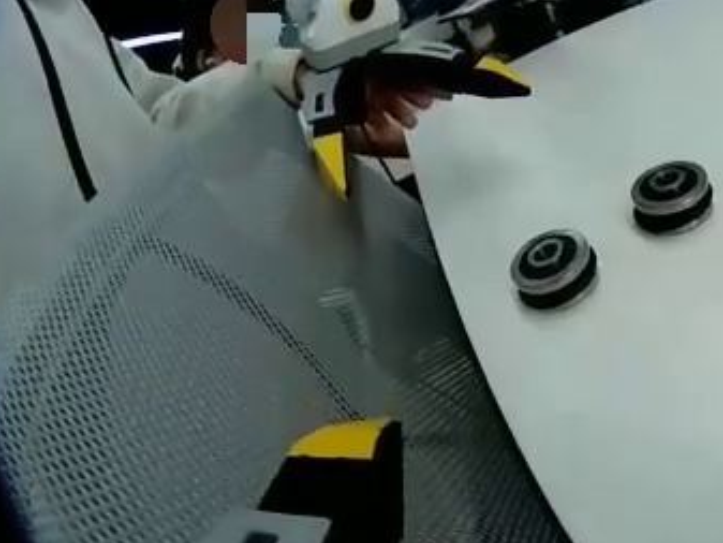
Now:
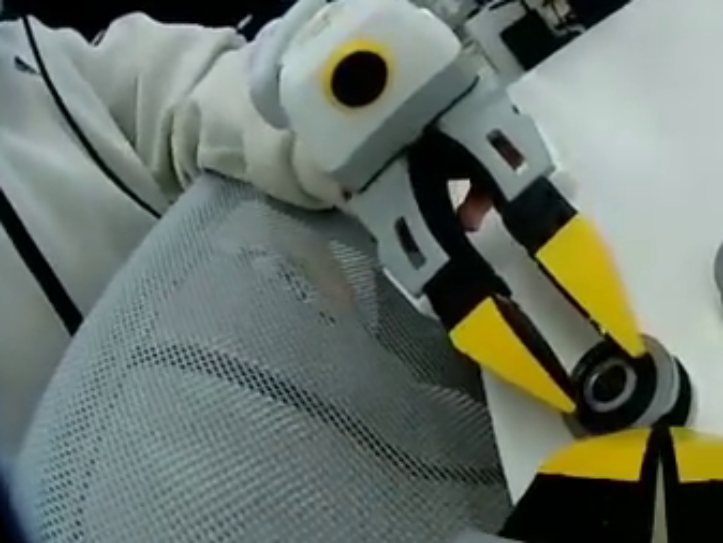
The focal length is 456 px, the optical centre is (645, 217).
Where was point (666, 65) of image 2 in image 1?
[597, 83]
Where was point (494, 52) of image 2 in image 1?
hidden
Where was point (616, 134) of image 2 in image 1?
[555, 127]
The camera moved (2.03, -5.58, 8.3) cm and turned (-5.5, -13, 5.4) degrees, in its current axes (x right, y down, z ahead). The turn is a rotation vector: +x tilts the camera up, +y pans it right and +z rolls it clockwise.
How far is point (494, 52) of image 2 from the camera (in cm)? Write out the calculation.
Same point in image 1: hidden, so can't triangulate
Depth by eye ≈ 365.7 cm
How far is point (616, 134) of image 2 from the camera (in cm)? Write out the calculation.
Same point in image 1: (555, 127)
Lens distortion: small
Without the rotation = (555, 127) rotated by (5.5, 13, -5.4) degrees = (649, 87)
Parallax in y = 87 - 134 = -47 px
Pixels from centre = 87 - 217 = -130 px
Depth = (focal length · move down - pixels from centre · move ahead) / parallax = (456 · (-5.58) - (-130) · 8.3) / (-47) = (-2544.48 - (-1079)) / (-47) = -1465.48 / (-47) = 31.2 cm
